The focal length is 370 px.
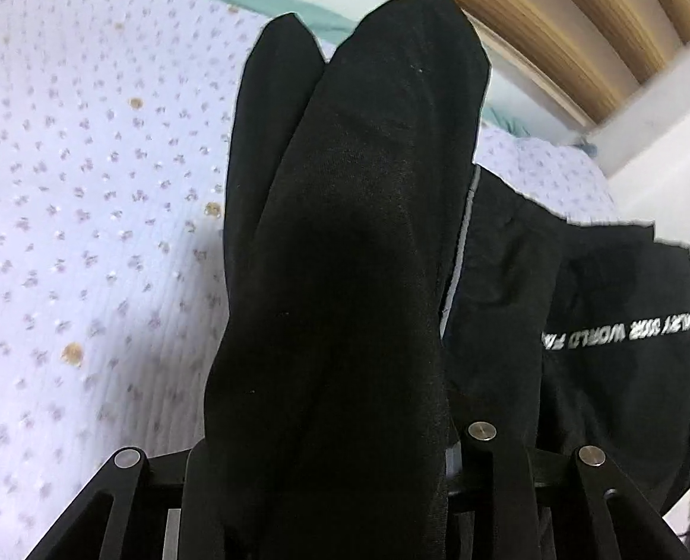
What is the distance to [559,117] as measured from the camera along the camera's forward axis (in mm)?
862

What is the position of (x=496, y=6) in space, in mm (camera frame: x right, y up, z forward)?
(322, 593, 586)

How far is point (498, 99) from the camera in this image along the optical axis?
838mm

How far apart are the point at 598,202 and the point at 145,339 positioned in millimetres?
930

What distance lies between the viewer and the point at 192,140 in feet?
1.423

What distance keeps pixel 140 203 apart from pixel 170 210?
0.037 m

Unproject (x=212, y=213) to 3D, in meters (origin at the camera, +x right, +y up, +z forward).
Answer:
(-0.158, 0.078, 0.414)

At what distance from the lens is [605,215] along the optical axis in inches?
27.92

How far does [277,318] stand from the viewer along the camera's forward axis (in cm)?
8.0

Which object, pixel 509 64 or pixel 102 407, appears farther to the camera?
pixel 509 64

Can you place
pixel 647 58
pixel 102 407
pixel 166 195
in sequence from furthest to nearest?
pixel 647 58
pixel 166 195
pixel 102 407

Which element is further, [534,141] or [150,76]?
[534,141]

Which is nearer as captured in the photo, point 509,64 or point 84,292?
point 84,292

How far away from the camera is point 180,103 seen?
0.438 metres

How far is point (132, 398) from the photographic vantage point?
293 millimetres

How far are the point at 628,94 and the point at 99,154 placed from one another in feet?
4.064

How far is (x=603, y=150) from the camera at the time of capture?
83.2 cm

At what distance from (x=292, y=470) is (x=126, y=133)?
0.468m

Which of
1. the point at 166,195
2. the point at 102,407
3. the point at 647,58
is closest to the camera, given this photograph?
the point at 102,407

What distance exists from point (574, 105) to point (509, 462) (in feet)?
3.573

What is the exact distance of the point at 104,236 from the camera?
32.9 cm

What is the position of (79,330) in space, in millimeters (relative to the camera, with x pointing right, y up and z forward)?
(-258, -51, 287)

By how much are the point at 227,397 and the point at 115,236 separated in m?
0.348
